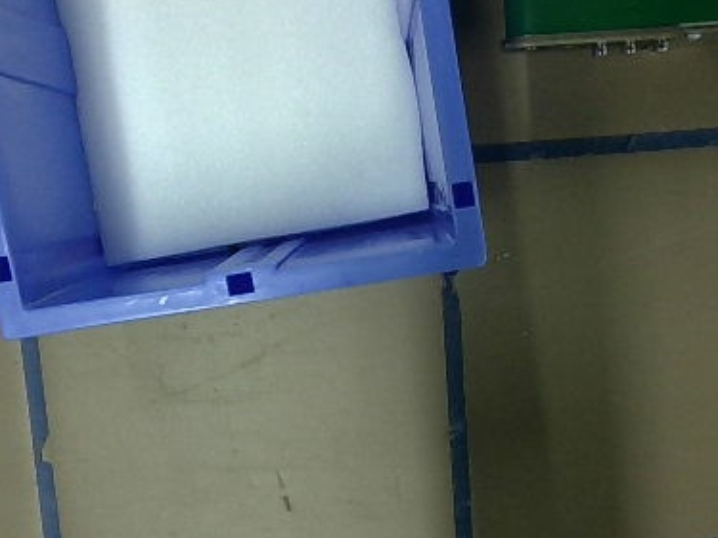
The real-world distance between pixel (x=435, y=433) and pixel (x=10, y=489) is approximately 25.0 cm.
The real-world distance between pixel (x=653, y=129) and pixel (x=102, y=523) is approximately 38.6 cm.
The real-world distance between pixel (x=194, y=404) and pixel (x=420, y=171) is approximately 18.8 cm.
From the lens, pixel (x=102, y=523) is about 52.0 cm away.
The camera depth at pixel (x=10, y=489) is 52.0 cm.
As far as I can tell, pixel (x=380, y=100) is 44.9 cm from the camera.
The image puts pixel (x=420, y=171) at a depth of 45.2 cm.
In camera coordinates, pixel (x=653, y=129) has a depth of 48.0 cm.
